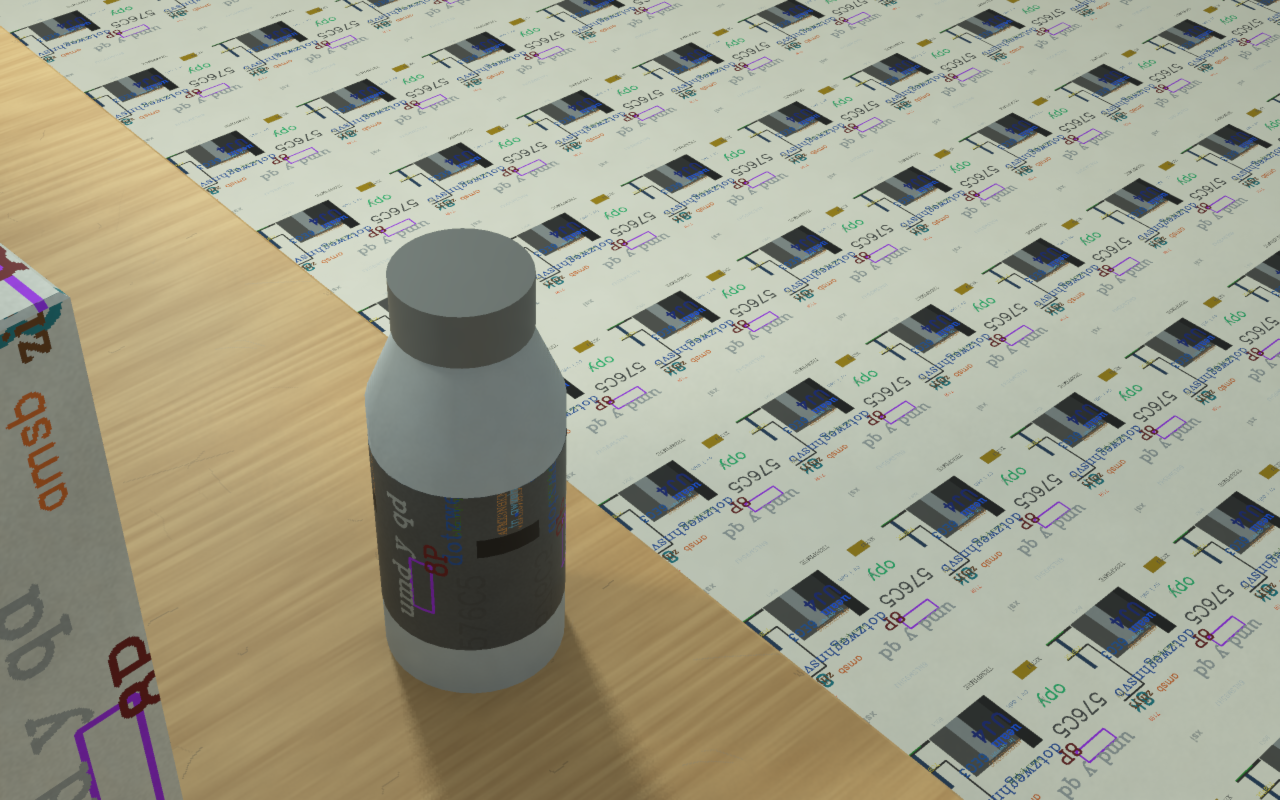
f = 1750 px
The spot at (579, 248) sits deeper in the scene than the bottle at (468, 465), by 48.0 inches.
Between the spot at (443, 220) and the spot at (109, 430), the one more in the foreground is the spot at (109, 430).
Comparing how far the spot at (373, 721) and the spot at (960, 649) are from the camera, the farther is the spot at (960, 649).
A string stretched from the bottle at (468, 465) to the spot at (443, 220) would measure 49.8 inches.
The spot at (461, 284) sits 13.7 inches from the camera.
